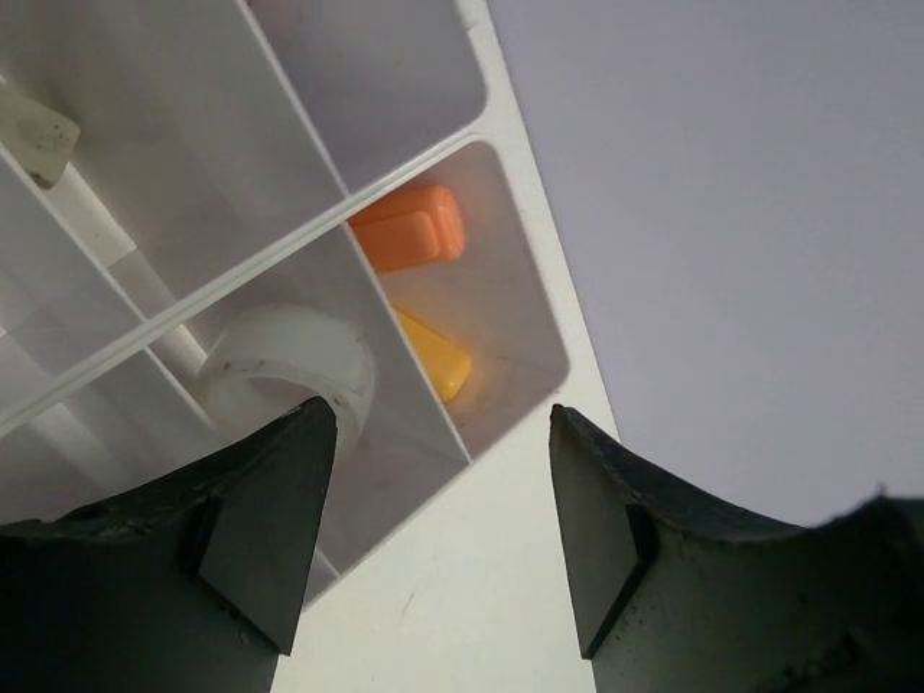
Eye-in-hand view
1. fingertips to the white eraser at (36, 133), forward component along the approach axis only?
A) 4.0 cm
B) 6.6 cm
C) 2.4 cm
B) 6.6 cm
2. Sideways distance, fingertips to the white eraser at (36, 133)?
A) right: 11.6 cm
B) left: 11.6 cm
B) left: 11.6 cm
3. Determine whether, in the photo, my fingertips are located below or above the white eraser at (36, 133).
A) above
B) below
B) below
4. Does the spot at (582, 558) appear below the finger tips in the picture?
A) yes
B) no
A) yes
